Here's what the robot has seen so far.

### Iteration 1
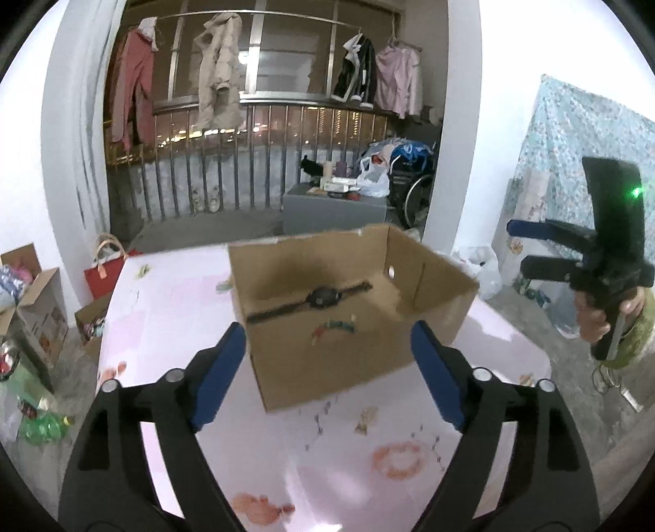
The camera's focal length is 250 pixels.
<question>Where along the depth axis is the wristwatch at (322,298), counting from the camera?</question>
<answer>42 cm.</answer>

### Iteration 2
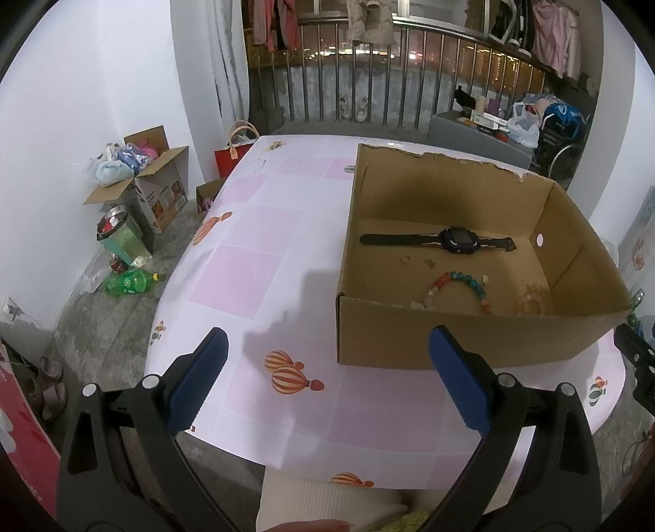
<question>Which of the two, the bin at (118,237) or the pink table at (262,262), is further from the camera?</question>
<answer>The bin.</answer>
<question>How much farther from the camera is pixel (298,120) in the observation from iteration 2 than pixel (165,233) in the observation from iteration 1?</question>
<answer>39 cm.</answer>
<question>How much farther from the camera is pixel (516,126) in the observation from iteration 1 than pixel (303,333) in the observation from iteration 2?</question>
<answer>88 cm.</answer>
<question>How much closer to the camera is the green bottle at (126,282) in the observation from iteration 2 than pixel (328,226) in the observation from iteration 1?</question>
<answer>54 cm.</answer>
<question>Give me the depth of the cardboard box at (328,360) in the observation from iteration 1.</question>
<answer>23 cm.</answer>
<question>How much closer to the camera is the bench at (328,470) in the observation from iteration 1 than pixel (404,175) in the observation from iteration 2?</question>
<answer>11 cm.</answer>
